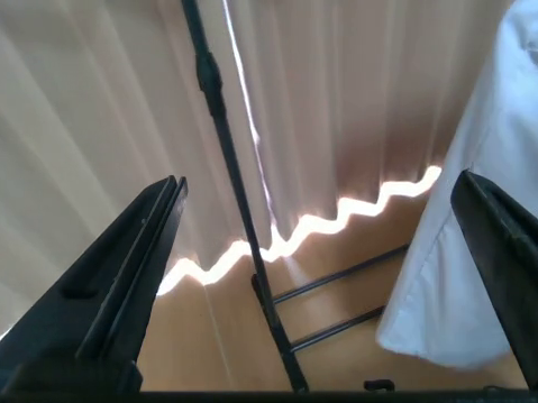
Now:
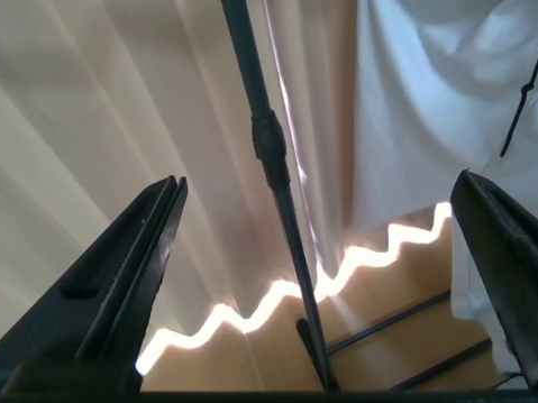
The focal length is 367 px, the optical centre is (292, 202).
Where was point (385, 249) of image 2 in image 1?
[335, 218]
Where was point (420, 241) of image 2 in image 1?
[367, 214]
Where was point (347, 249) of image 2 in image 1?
[301, 217]
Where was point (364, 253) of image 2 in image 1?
[316, 220]
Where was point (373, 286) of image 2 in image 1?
[322, 250]
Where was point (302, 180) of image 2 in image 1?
[255, 140]
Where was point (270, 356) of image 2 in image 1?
[225, 305]
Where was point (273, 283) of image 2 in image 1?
[233, 243]
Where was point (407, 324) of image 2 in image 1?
[348, 281]
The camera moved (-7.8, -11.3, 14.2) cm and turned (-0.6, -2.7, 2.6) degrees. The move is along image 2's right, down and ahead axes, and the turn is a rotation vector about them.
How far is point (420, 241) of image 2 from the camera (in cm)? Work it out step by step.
In image 1: (367, 214)
Lens distortion: small
Corrected for the turn = (367, 214) rotated by (0.6, 2.7, -2.6) degrees = (386, 206)
Shift in y = 206 - 241 = -35 px
Pixels from centre = 206 - 202 = 4 px
Depth = (focal length * move down - pixels from centre * move ahead) / shift = (367 * (-11.3) - 4 * 14.2) / (-35) = (-4147.1 - 56.8) / (-35) = -4203.9 / (-35) = 120.1 cm
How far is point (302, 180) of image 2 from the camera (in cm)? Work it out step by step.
In image 1: (255, 140)
Lens distortion: small
Corrected for the turn = (255, 140) rotated by (0.6, 2.7, -2.6) degrees = (269, 138)
Shift in y = 138 - 180 = -42 px
Pixels from centre = 138 - 202 = -64 px
Depth = (focal length * move down - pixels from centre * move ahead) / shift = (367 * (-11.3) - (-64) * 14.2) / (-42) = (-4147.1 - (-908.8)) / (-42) = -3238.3 / (-42) = 77.1 cm
